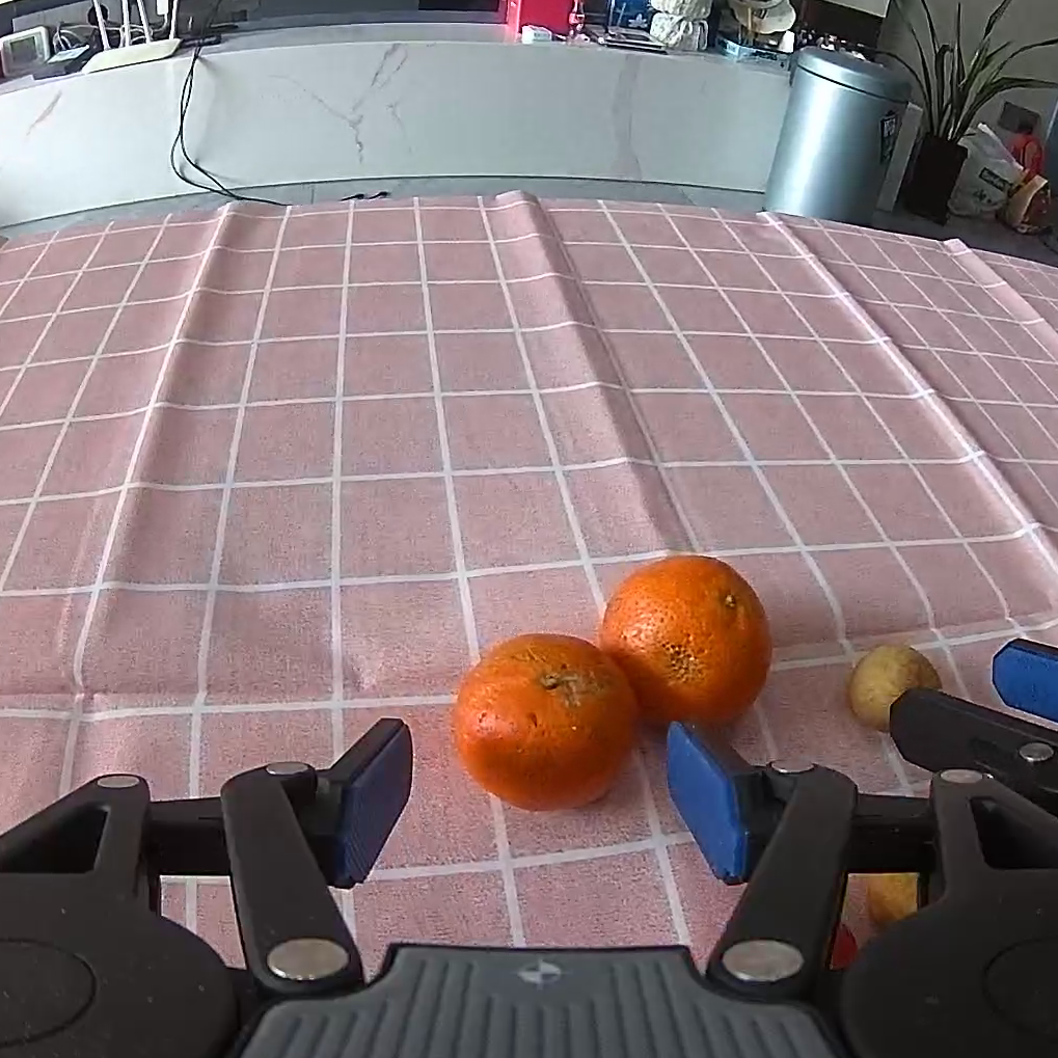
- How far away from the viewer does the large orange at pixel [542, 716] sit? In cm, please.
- 16.9 cm
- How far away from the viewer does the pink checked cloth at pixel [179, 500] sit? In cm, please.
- 24.5 cm
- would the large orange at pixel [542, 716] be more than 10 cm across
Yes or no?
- No
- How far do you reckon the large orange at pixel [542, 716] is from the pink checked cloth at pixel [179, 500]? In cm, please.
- 15.5 cm
